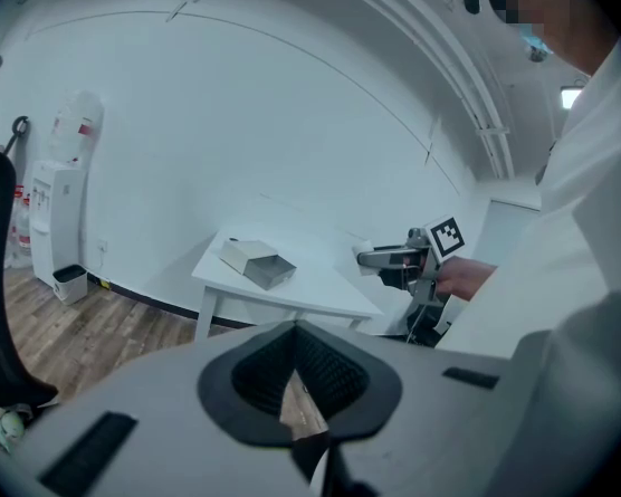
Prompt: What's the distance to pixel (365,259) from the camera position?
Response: 30.3 cm

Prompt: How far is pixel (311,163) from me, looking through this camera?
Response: 101.3 cm

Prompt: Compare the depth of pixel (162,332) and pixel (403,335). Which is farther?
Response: pixel (403,335)

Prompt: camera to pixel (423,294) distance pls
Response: 27.4 cm

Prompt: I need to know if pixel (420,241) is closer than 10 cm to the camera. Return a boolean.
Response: false

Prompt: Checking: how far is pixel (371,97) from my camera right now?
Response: 101.5 cm

